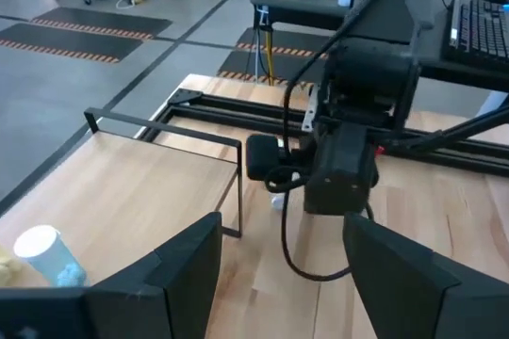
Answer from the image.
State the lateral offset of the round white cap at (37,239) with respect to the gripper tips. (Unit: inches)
Probably 6.4 inches to the left.
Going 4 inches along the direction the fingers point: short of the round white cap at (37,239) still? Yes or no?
no
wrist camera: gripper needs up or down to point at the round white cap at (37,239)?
Down, in the camera frame.
